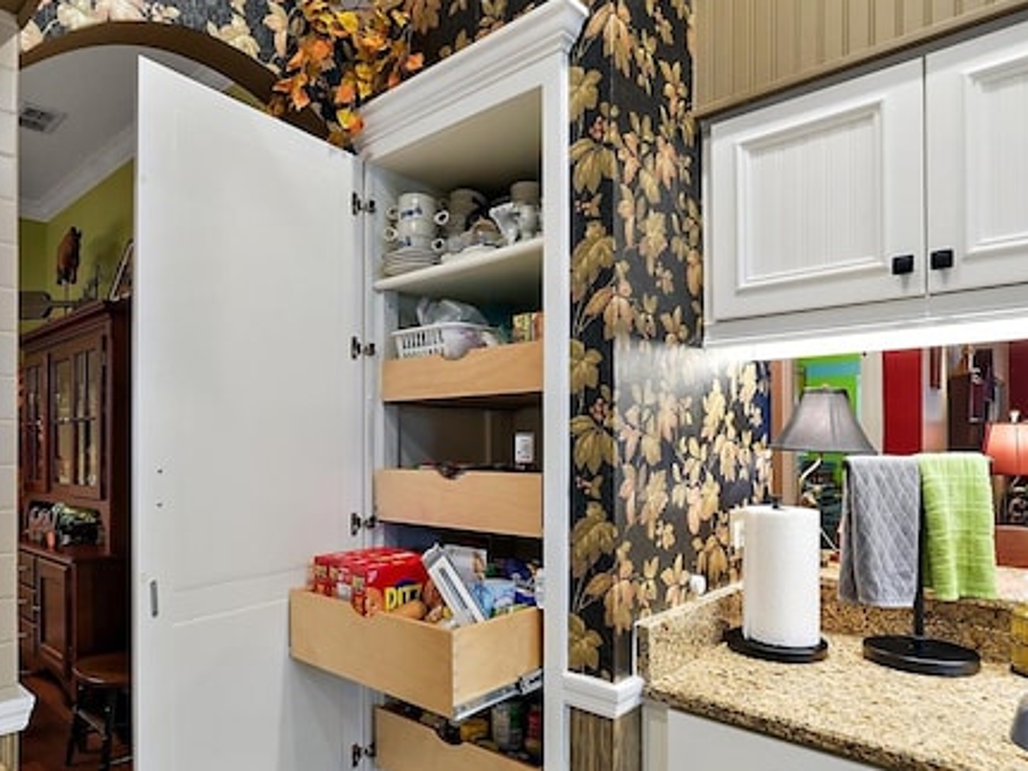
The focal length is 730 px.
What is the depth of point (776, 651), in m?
1.507
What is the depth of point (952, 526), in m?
1.475
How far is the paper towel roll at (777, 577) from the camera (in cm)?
151.2
